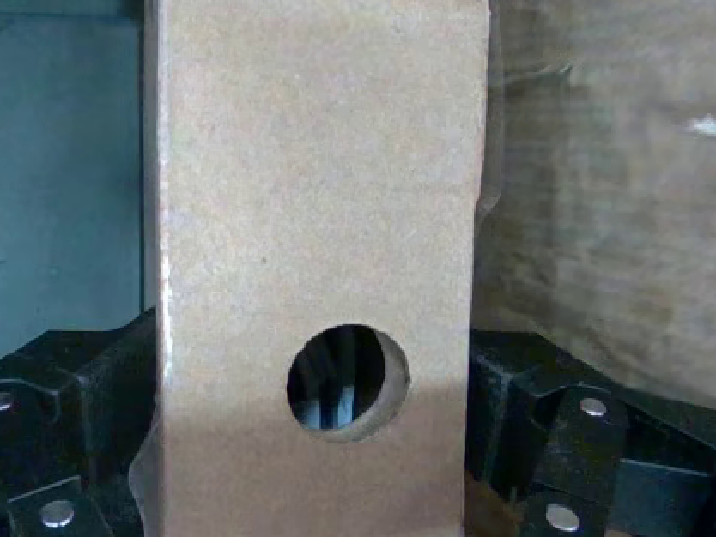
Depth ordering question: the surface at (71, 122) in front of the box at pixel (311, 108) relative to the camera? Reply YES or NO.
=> NO
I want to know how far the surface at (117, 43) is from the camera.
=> 10 in
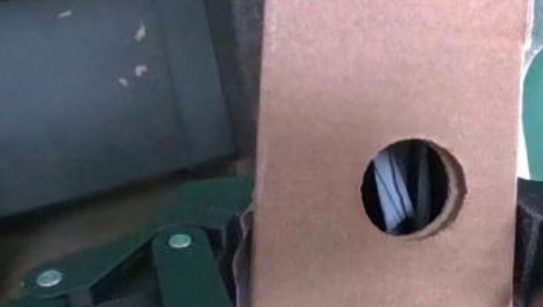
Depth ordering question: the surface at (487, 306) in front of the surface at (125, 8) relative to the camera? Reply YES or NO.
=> YES
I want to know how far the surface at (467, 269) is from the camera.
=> 5 in
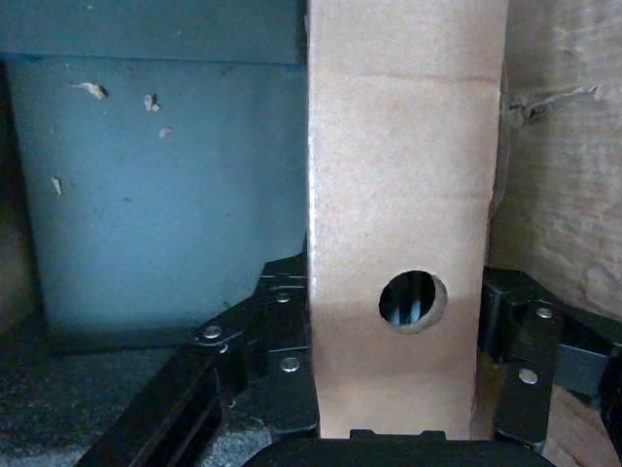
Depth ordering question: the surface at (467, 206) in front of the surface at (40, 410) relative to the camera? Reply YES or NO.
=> YES
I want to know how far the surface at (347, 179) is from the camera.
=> 5 in
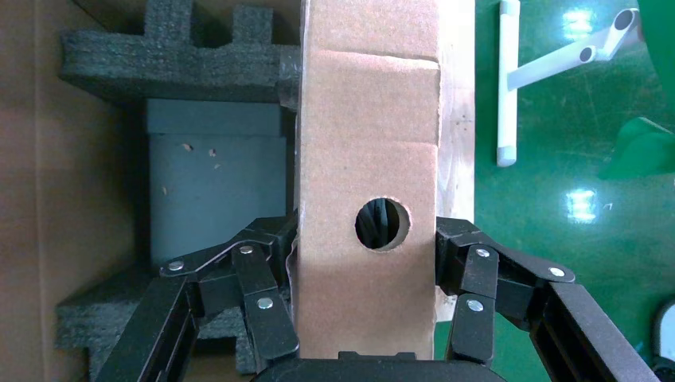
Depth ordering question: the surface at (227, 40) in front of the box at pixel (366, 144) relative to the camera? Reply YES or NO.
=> NO
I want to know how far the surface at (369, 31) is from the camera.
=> 5 in
